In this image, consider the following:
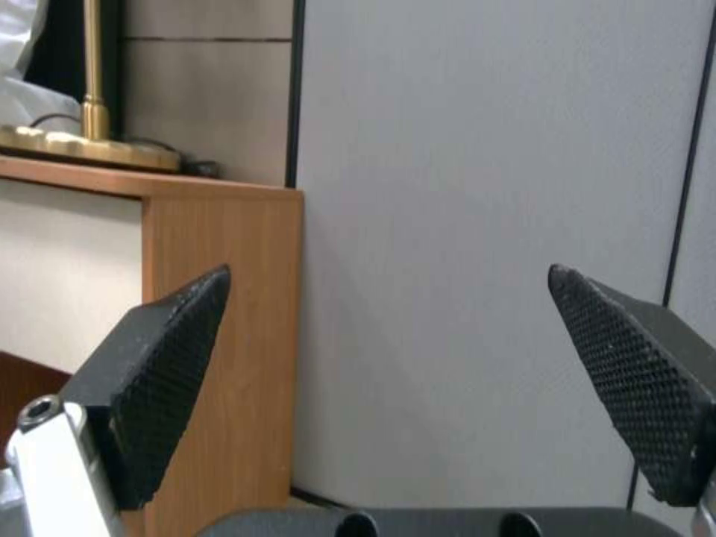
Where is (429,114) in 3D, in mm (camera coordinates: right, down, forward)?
(100, -161, 501)

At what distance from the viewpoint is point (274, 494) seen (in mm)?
610

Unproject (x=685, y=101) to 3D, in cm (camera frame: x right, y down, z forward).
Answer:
(37.0, -14.2, 40.3)

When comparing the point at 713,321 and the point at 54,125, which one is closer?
the point at 713,321

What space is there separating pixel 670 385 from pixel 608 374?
0.059 ft

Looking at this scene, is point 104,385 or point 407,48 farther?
point 407,48

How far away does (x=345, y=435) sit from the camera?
0.62 meters

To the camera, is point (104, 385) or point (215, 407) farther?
point (215, 407)

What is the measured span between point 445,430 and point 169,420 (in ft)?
1.73

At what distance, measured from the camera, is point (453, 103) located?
0.49 m

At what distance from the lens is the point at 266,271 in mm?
497

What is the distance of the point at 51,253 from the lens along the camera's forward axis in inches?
12.38

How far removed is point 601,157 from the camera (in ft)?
1.44

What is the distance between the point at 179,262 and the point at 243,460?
0.26 meters

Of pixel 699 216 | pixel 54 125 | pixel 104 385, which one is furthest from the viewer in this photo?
pixel 54 125

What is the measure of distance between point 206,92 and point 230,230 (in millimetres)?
309

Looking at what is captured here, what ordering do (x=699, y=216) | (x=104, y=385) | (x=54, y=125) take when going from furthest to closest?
(x=54, y=125)
(x=699, y=216)
(x=104, y=385)

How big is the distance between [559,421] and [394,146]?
37.0 cm

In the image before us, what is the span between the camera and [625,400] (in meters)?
0.09

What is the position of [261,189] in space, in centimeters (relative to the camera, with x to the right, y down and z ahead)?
(-12.3, -7.7, 46.3)

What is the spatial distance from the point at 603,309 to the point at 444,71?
44.7 cm

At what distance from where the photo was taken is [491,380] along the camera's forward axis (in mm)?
522

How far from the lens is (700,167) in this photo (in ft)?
1.33
